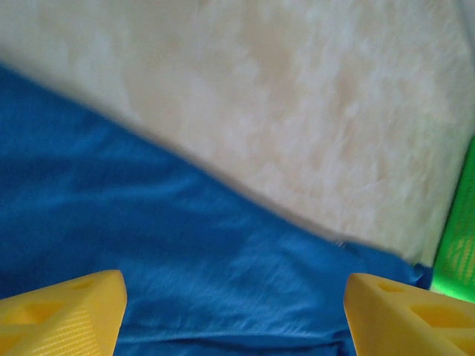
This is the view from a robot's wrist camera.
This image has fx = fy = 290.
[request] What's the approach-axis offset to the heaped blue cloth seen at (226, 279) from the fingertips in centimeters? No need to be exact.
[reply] 8cm
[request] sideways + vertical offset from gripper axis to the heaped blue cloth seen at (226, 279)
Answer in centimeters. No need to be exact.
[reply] left: 1cm, down: 8cm
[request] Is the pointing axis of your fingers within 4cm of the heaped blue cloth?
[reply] no
